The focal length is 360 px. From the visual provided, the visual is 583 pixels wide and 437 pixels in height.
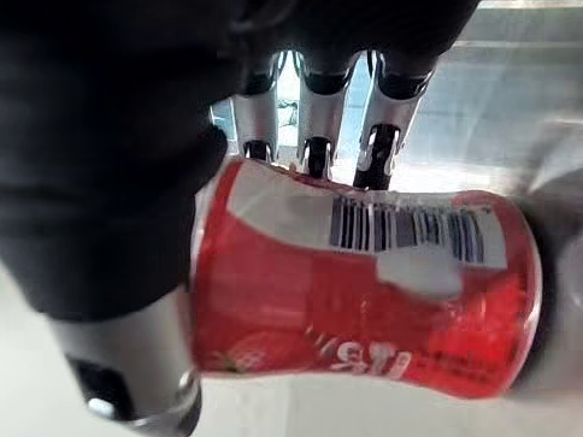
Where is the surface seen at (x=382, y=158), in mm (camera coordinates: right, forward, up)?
(33, 136, 22)

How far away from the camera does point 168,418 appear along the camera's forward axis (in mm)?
76

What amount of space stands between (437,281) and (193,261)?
58 millimetres

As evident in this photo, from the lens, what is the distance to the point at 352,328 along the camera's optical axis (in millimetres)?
85

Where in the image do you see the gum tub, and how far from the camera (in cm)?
(370, 289), 8.8 cm

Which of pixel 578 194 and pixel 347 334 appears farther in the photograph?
pixel 578 194

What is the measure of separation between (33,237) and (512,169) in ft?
0.474

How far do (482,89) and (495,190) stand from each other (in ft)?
0.140

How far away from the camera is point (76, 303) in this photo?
0.190 ft

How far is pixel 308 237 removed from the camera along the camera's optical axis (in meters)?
0.090

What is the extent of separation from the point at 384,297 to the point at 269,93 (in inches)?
3.49

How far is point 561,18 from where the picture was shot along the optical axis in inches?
4.64

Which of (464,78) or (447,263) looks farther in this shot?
(464,78)

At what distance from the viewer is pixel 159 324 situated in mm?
67

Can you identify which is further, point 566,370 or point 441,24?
point 566,370

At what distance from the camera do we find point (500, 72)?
14.2 centimetres

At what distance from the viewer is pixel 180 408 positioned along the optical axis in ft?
0.255

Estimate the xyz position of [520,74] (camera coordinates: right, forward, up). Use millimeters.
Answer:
(79, 134, 50)
